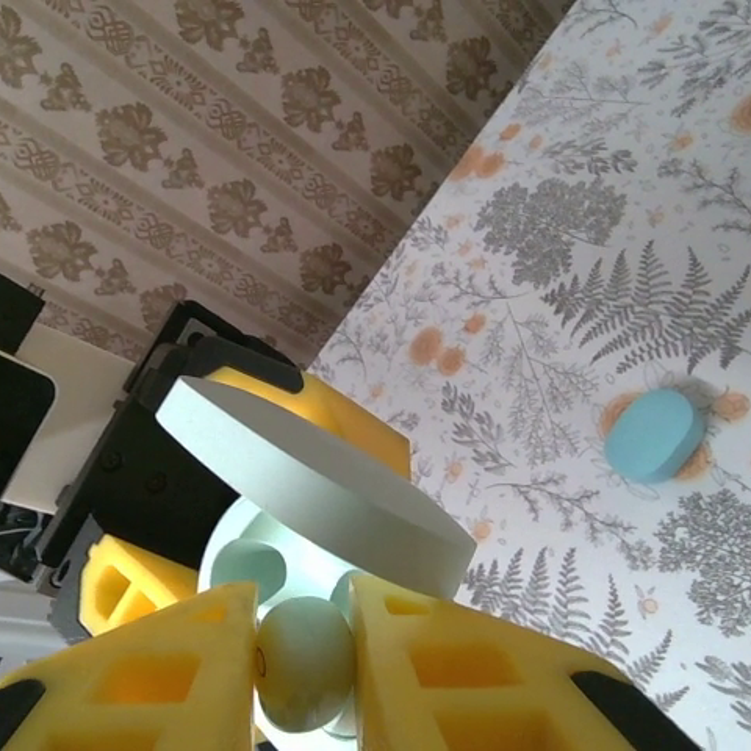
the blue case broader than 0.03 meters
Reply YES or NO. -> YES.
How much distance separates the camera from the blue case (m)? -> 0.360
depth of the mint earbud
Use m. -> 0.082
